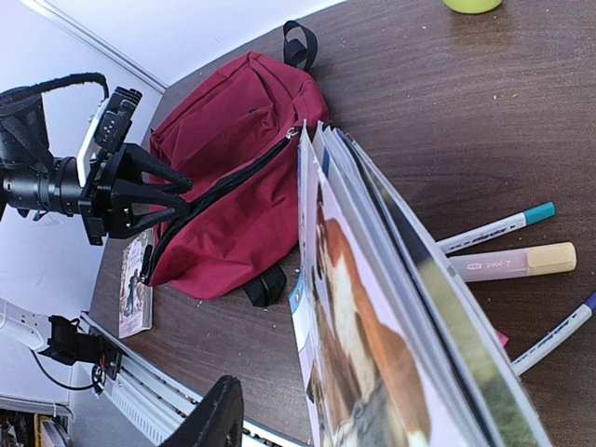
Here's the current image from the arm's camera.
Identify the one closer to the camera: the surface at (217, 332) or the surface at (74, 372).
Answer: surface at (217, 332)
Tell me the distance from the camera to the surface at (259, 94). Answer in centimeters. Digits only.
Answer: 46.1
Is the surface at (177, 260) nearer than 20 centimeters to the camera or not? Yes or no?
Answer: No.
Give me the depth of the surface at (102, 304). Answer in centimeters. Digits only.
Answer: 62.4
